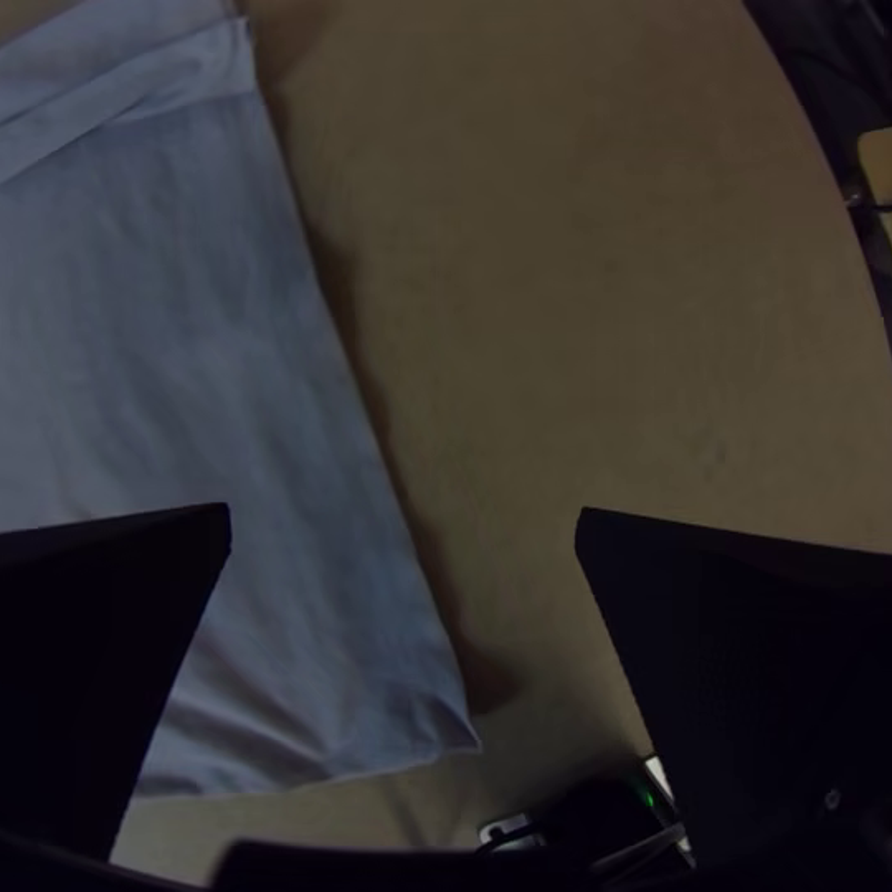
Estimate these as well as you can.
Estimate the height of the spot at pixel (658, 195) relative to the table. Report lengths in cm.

roughly 0.0 centimeters

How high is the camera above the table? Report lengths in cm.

roughly 22.4 centimeters

